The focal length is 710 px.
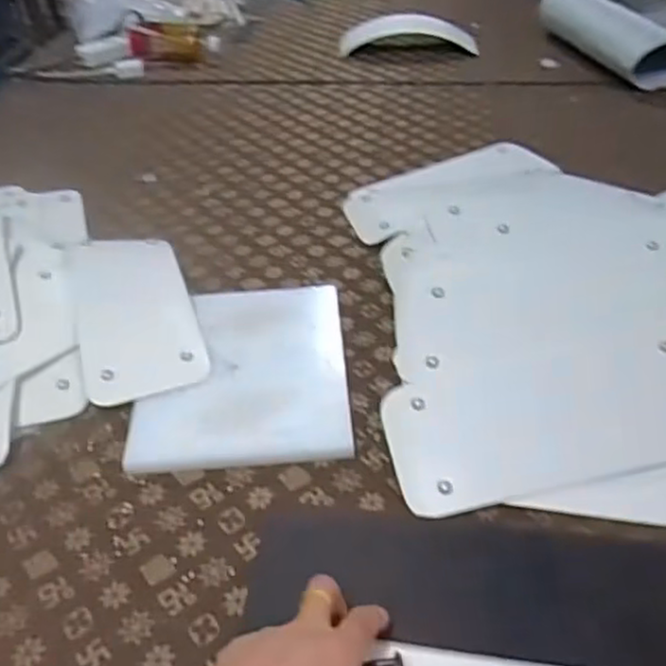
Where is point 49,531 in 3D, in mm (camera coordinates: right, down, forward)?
(-230, 161, 574)

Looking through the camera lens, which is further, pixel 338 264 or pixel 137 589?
pixel 338 264

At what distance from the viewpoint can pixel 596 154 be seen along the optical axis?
1.067 metres

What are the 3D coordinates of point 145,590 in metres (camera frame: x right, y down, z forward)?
(-0.142, 0.195, 0.535)

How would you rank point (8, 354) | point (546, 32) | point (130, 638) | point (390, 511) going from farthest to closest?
point (546, 32) → point (8, 354) → point (390, 511) → point (130, 638)

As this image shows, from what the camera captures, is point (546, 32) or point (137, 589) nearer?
point (137, 589)

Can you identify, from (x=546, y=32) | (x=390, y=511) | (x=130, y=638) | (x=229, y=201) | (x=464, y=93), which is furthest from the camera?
(x=546, y=32)

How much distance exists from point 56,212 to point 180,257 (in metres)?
0.208

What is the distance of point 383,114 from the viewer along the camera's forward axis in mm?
1144

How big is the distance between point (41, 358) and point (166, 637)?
312 mm

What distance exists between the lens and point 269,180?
1.003 meters

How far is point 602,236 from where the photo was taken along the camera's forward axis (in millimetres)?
733

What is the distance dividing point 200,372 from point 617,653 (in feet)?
1.393

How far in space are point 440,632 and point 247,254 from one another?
50.7 cm

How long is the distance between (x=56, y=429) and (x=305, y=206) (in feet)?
1.465

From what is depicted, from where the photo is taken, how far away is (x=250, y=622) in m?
0.510

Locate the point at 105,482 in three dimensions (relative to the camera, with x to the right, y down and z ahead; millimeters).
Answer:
(-196, 129, 609)

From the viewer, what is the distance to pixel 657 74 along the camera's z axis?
1.192 meters

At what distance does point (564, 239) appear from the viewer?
0.736 m

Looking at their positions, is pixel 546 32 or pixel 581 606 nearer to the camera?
pixel 581 606

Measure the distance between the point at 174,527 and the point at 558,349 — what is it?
1.248 feet

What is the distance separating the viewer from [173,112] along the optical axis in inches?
46.37

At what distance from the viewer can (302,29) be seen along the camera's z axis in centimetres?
149.9
